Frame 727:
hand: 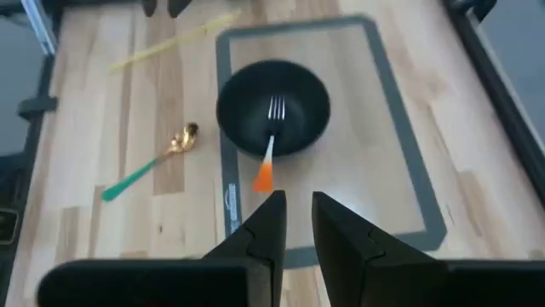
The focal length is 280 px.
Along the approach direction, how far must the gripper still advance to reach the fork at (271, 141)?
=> 277mm
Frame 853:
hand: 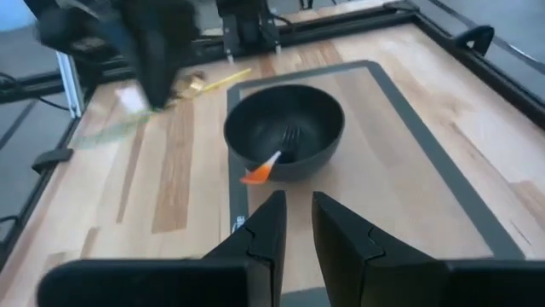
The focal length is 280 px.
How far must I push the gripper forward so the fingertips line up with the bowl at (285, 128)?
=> 290mm
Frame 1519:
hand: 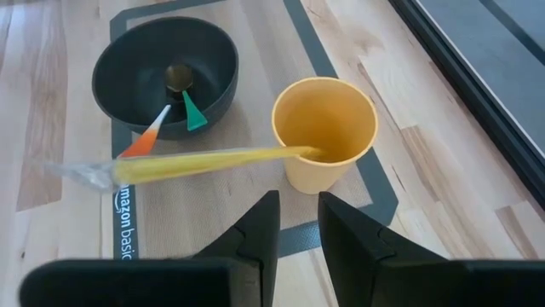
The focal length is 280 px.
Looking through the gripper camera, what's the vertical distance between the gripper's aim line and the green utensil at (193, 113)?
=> up 5mm
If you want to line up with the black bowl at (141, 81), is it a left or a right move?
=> left
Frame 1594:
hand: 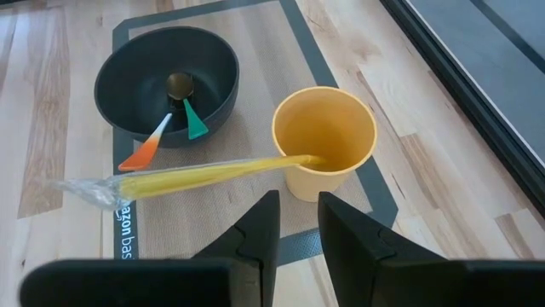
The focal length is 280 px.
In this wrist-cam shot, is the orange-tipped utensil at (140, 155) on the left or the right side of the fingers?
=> left
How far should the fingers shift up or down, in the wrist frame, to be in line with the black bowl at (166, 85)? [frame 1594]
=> up 17mm
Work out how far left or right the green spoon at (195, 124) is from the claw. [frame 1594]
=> left 81mm
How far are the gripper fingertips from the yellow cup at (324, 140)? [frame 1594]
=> 181mm
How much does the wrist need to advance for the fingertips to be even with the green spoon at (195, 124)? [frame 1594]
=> 144mm
